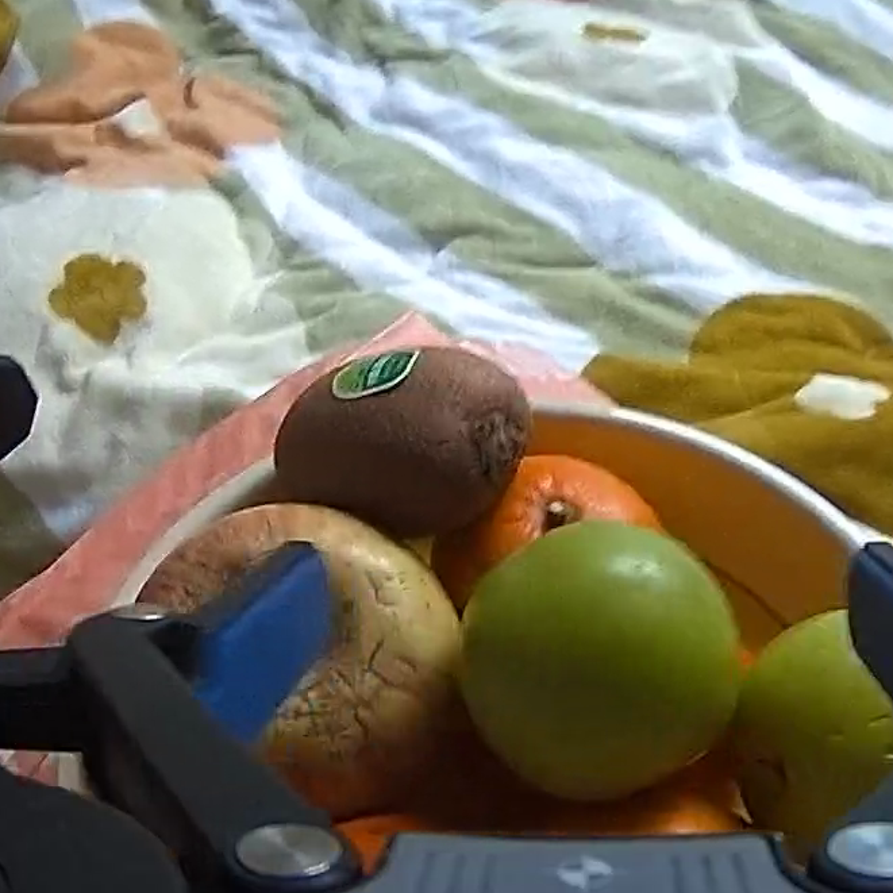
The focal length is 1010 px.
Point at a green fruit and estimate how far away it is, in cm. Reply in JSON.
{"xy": [601, 645], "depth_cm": 16.8}
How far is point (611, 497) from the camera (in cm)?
23.2
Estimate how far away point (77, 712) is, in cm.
8.0
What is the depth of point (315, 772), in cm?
16.6
